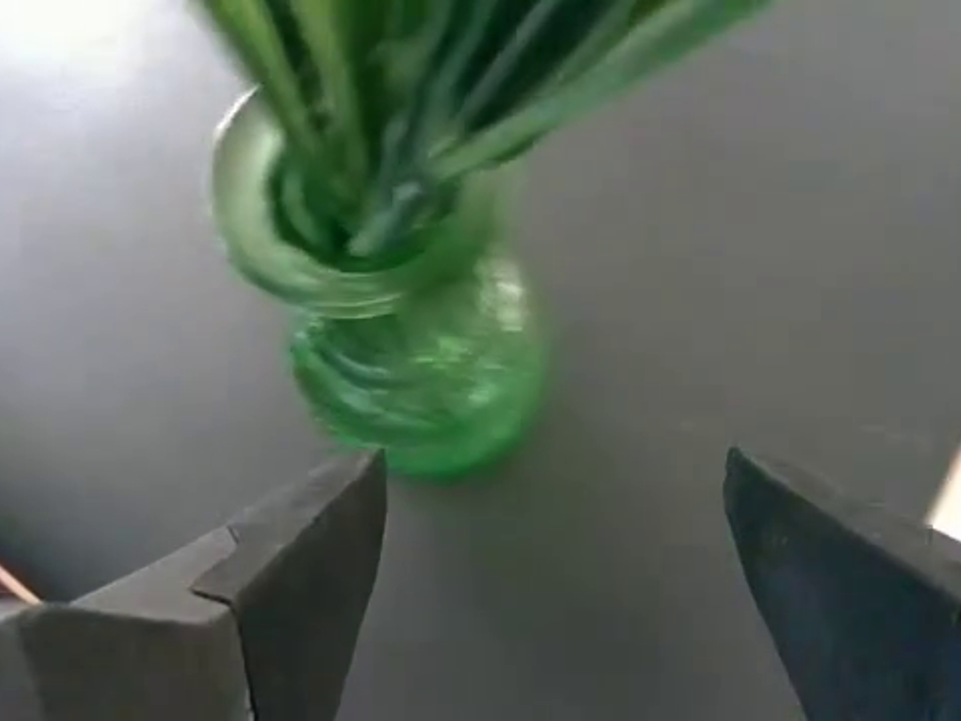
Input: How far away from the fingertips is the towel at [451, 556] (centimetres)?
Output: not found
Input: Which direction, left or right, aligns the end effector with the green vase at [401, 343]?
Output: left
